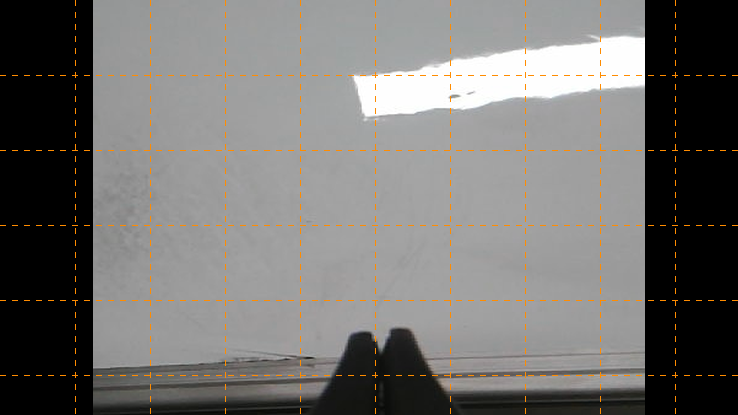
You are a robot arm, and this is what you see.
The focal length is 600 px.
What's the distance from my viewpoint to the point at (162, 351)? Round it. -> ~31 cm
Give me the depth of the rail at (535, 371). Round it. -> ~26 cm
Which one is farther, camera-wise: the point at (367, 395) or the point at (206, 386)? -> The point at (206, 386)
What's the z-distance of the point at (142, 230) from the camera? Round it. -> ~33 cm
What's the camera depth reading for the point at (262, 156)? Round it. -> ~33 cm
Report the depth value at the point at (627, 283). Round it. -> ~27 cm
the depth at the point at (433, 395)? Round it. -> ~9 cm
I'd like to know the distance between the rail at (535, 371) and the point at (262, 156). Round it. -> ~18 cm
